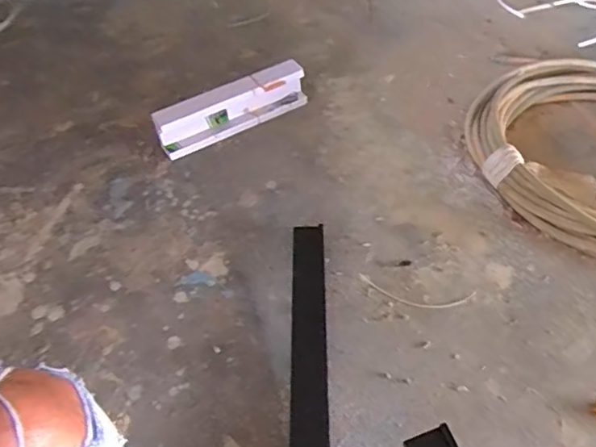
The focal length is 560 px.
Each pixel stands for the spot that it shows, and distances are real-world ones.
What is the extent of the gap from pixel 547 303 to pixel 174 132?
63.7 cm

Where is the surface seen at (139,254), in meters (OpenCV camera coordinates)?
(-0.227, 0.045, 0.840)

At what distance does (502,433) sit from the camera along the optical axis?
2.060 feet

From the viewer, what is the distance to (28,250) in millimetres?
878

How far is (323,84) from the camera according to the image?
3.543 feet

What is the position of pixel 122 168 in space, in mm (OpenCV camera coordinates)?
(-296, -94, 987)

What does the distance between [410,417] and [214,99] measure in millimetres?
599

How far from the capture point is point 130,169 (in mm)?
985

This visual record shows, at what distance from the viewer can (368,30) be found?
1132mm

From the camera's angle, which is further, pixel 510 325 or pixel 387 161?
pixel 387 161

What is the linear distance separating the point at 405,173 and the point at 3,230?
62.8cm

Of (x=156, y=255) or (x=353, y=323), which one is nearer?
(x=353, y=323)

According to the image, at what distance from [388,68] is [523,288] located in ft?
1.782

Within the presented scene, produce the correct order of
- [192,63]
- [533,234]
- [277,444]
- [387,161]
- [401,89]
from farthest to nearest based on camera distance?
[192,63] > [401,89] > [387,161] > [533,234] > [277,444]

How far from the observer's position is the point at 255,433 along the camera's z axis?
659 millimetres

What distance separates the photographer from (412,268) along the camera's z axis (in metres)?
0.788

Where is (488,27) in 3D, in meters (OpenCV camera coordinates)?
(0.394, -0.406, 1.134)

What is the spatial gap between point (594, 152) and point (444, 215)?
0.984ft

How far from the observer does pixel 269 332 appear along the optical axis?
74.6 centimetres

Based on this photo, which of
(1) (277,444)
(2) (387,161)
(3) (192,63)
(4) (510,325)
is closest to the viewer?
(1) (277,444)

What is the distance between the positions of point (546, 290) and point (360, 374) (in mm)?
280

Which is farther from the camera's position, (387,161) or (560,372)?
(387,161)

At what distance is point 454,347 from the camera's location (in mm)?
703
